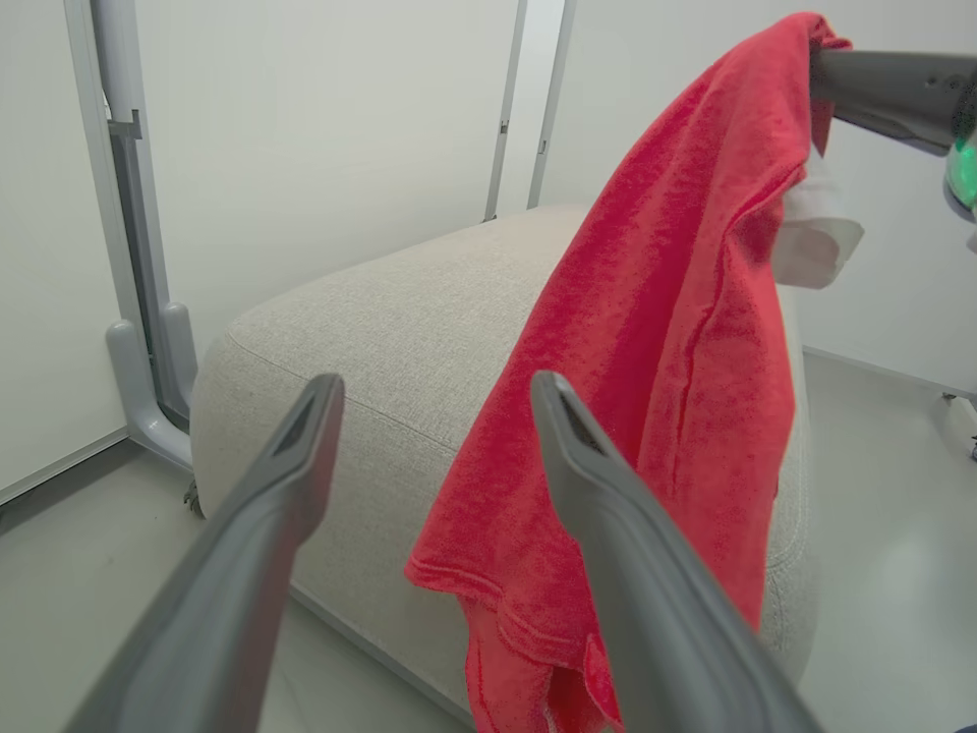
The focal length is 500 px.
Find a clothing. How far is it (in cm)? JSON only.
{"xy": [667, 306], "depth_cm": 19.2}
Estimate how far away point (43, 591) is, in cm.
56.5
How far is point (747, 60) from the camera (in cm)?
17.1
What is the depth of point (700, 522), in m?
0.164
